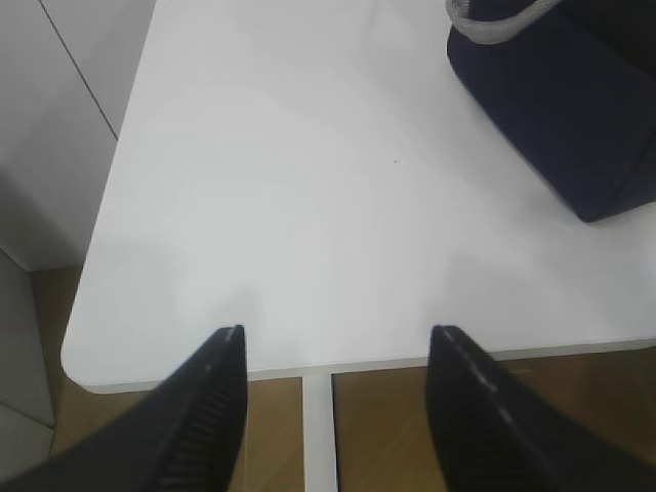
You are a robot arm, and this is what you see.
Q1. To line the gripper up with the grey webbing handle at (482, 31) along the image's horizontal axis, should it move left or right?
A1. right

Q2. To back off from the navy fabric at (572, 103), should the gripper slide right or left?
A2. left

